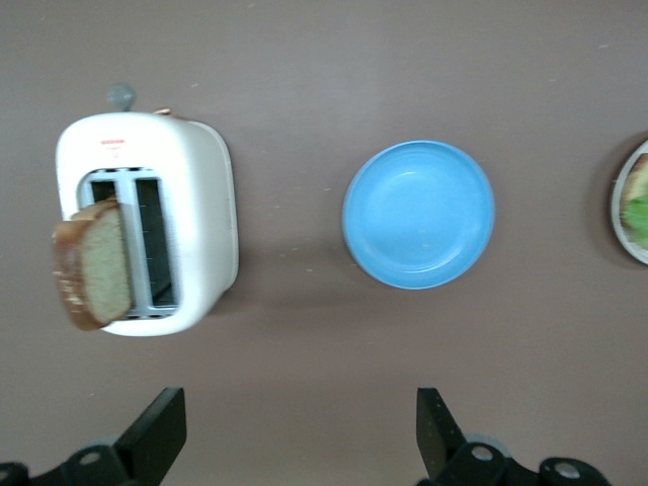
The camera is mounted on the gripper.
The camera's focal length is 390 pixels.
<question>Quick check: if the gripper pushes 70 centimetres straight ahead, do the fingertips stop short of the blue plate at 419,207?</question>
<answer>No</answer>
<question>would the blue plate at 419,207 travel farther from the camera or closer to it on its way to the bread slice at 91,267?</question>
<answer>Closer</answer>
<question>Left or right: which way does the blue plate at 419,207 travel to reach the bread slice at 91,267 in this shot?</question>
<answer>Left</answer>
